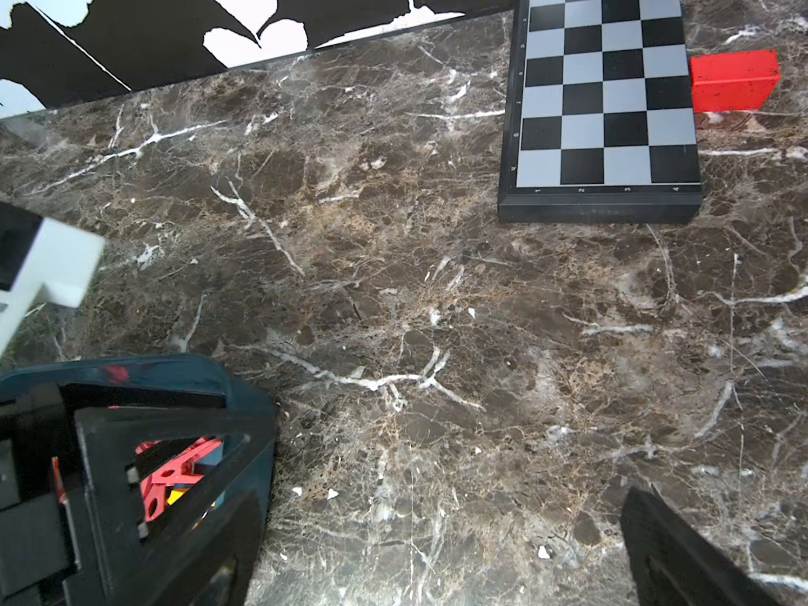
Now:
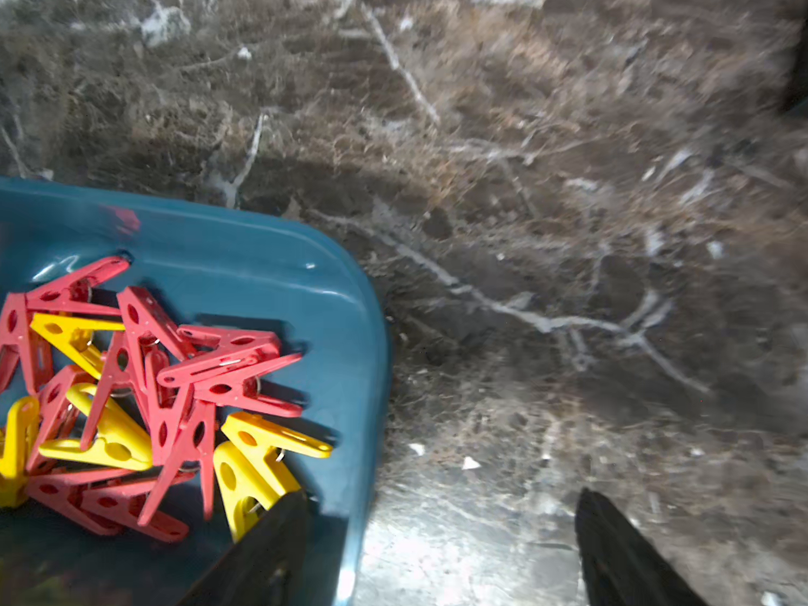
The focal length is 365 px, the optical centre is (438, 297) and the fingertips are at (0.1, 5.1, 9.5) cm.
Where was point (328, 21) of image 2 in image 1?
[241, 232]
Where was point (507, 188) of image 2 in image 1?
[345, 304]
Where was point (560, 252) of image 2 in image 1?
[380, 336]
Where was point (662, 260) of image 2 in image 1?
[442, 326]
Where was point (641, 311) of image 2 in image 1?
[432, 362]
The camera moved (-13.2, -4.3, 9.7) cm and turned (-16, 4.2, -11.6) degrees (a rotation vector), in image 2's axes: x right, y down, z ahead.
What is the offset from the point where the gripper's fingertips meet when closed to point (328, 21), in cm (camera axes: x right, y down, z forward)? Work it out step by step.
Same point in image 1: (241, 232)
Lens distortion: small
With the camera's turn undone = (241, 232) rotated by (16, -4.2, 11.6) degrees = (211, 63)
Parallax in x = 211 - 328 = -117 px
Pixels from centre = 211 - 438 = -227 px
Depth = (focal length · move right - pixels from centre · move ahead) / parallax = (365 · (-13.2) - (-227) · 9.7) / (-117) = (-4818 - (-2201.9)) / (-117) = -2616.1 / (-117) = 22.4 cm
Right of the camera ≈ -6.7 cm
Down from the camera ≈ -15.9 cm
Offset = (right, down, depth) - fingertips = (-6.7, -15.9, 22.4) - (0.1, 5.1, 9.5) = (-6.8, -21.0, 12.9) cm
Between the fingers? no
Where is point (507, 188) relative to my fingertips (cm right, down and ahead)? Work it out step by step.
Same point in image 1: (345, 304)
Lens distortion: small
With the camera's turn undone = (345, 304) rotated by (16, -4.2, 11.6) degrees = (323, 176)
Parallax in x = 323 - 507 = -184 px
Pixels from centre = 323 - 438 = -115 px
Depth = (focal length · move right - pixels from centre · move ahead) / parallax = (365 · (-13.2) - (-115) · 9.7) / (-184) = (-4818 - (-1115.5)) / (-184) = -3702.5 / (-184) = 20.1 cm
Right of the camera ≈ 3.8 cm
Down from the camera ≈ -5.6 cm
Offset = (right, down, depth) - fingertips = (3.8, -5.6, 20.1) - (0.1, 5.1, 9.5) = (3.7, -10.7, 10.6) cm
Between the fingers? no
